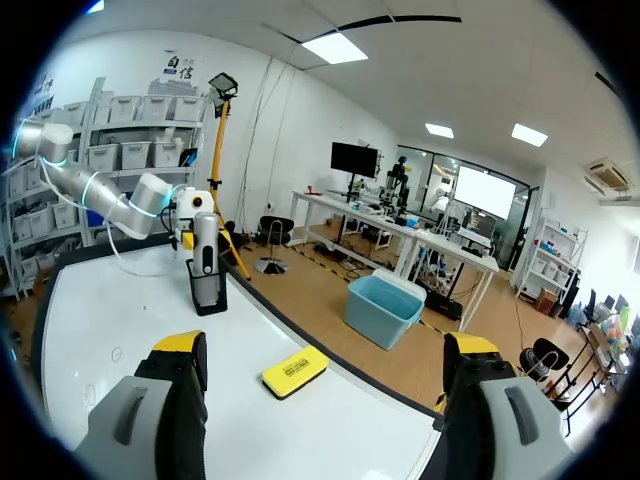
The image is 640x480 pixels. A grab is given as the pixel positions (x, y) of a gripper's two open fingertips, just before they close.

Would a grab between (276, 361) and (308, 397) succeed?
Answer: Yes

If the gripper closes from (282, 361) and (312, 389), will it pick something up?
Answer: Yes

